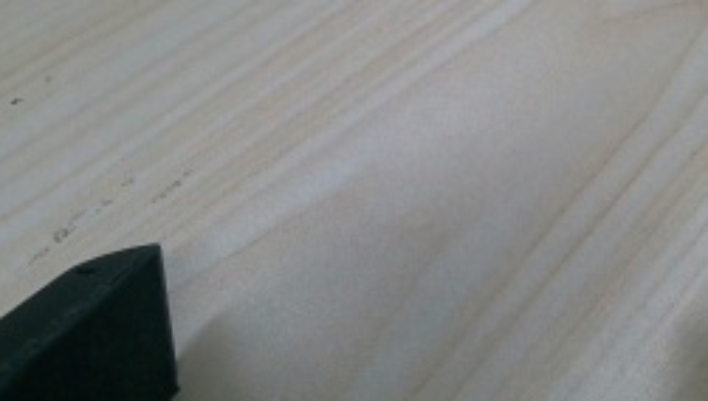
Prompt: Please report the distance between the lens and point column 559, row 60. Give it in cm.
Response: Roughly 12.4 centimeters.

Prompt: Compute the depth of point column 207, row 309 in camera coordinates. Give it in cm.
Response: 10.4 centimeters or so.

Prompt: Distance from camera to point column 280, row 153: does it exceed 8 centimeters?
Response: yes

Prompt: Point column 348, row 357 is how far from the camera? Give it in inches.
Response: Roughly 3.8 inches from the viewpoint.

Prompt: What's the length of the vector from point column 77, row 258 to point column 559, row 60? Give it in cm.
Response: approx 9.9 centimeters

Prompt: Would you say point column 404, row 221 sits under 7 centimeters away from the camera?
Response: no

